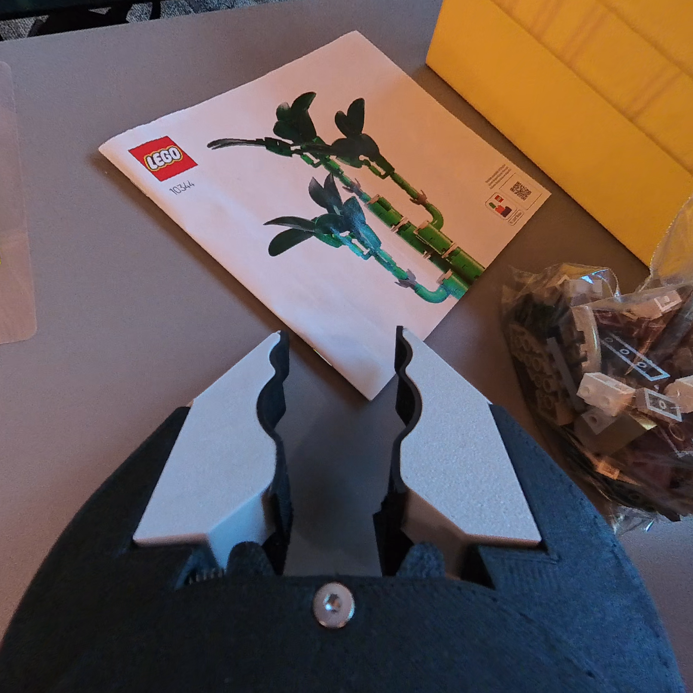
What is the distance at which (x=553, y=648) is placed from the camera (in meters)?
0.044

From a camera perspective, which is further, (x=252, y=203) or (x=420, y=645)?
(x=252, y=203)

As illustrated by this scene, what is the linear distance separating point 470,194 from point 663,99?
9.6 cm

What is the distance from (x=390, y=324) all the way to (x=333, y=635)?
0.138 metres

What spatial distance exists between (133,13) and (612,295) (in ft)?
1.026

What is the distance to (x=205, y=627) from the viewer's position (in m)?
0.046

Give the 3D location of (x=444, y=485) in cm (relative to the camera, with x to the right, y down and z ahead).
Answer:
(2.0, 2.9, 7.0)

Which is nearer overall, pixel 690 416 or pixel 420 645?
pixel 420 645

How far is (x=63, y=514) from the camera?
0.380 ft

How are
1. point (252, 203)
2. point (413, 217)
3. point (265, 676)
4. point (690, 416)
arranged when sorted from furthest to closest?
point (413, 217) → point (252, 203) → point (690, 416) → point (265, 676)

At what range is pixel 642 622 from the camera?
0.049 meters

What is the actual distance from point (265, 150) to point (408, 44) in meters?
0.159

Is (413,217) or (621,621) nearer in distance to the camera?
(621,621)

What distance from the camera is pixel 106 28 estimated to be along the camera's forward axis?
0.666ft

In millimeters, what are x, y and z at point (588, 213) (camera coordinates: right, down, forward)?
(164, -90, 241)

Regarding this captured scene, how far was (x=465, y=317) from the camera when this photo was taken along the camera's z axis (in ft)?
0.610

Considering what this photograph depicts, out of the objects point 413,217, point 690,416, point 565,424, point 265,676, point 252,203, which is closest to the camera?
point 265,676

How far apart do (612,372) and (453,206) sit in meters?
0.128

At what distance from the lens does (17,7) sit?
194 millimetres

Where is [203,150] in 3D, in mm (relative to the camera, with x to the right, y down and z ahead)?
(-75, -102, 186)

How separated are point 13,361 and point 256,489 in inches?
4.95

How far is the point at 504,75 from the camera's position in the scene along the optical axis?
228 mm

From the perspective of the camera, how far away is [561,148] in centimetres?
22.8
